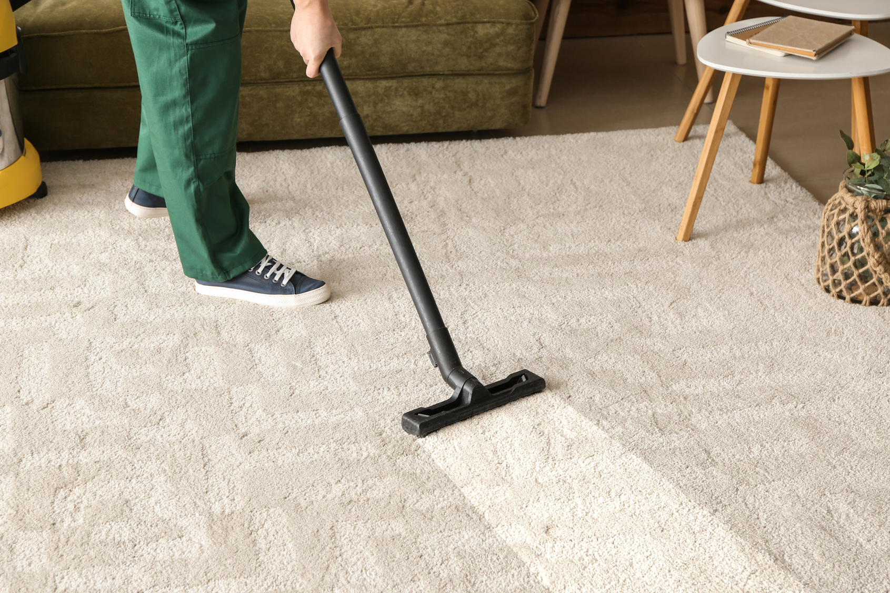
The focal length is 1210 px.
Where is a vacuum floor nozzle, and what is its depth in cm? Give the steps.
Location: (475, 402)
Endpoints: (401, 426), (542, 378)
Span in pixels = sqrt((542 - 401)^2 + (426 - 378)^2) = 149 px
Real span ≈ 26.9 cm
Distance = focal length * real span / span in pixels = 1210 * 26.9 / 149 = 218.4 cm
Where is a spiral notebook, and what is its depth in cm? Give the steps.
Location: (750, 33)
Endpoints: (726, 34), (787, 51)
Span in pixels = sqrt((787 - 726)^2 + (51 - 34)^2) = 63 px
Real span ≈ 14.1 cm
Distance = focal length * real span / span in pixels = 1210 * 14.1 / 63 = 270.8 cm
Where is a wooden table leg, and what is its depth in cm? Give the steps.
Location: (708, 152)
Endpoints: (682, 239), (733, 74)
Span in pixels = sqrt((733 - 682)^2 + (239 - 74)^2) = 173 px
Real span ≈ 38.4 cm
Distance = focal length * real span / span in pixels = 1210 * 38.4 / 173 = 268.6 cm
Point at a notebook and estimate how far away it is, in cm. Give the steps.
Location: (802, 37)
Endpoints: (748, 37), (852, 34)
Span in pixels = sqrt((852 - 748)^2 + (37 - 34)^2) = 104 px
Real span ≈ 22.5 cm
Distance = focal length * real span / span in pixels = 1210 * 22.5 / 104 = 261.8 cm
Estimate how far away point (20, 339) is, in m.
2.386
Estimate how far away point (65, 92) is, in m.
3.007
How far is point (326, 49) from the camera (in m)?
2.129
